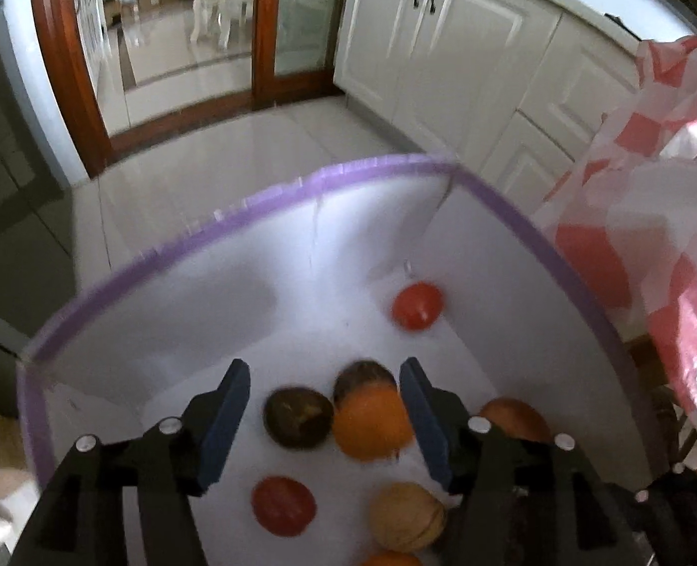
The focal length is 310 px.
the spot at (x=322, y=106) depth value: 1212 mm.
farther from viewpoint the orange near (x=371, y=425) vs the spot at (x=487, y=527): The orange near (x=371, y=425).
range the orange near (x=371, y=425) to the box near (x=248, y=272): 105 mm.
